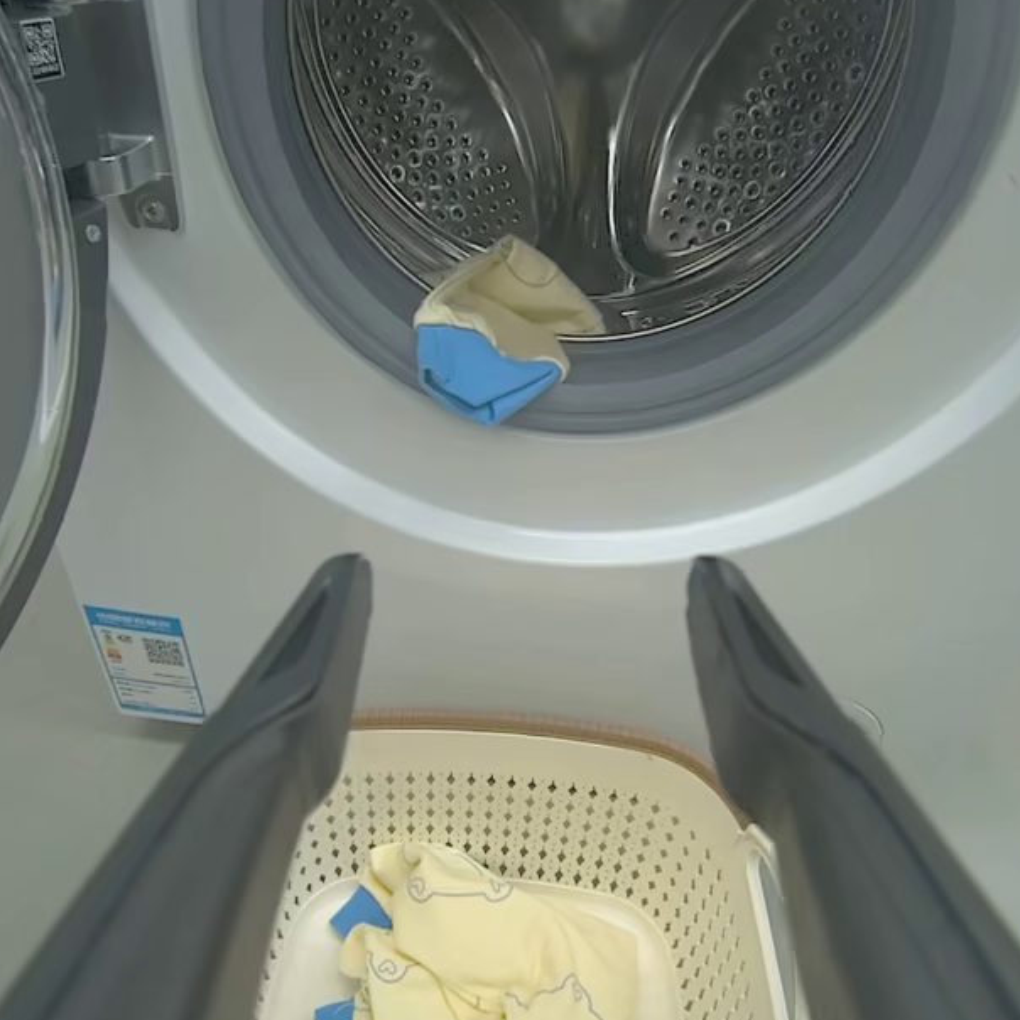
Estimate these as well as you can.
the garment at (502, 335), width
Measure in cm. 8.0
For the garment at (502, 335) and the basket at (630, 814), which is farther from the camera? basket
